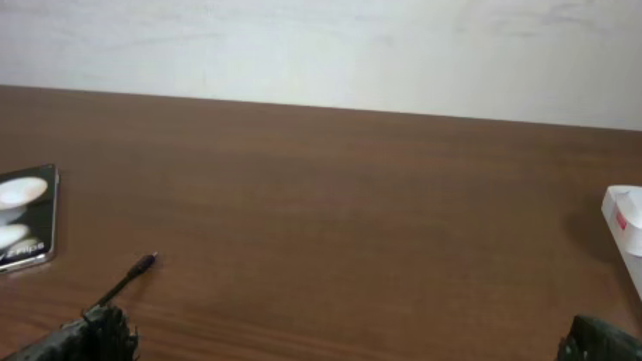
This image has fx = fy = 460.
<question>Q: lateral offset of the phone from the end effector's fingertips. Give it in inches.</question>
<answer>left by 11.6 inches</answer>
<question>Need depth of the phone from the camera. Give it in inches.</question>
<answer>15.2 inches</answer>
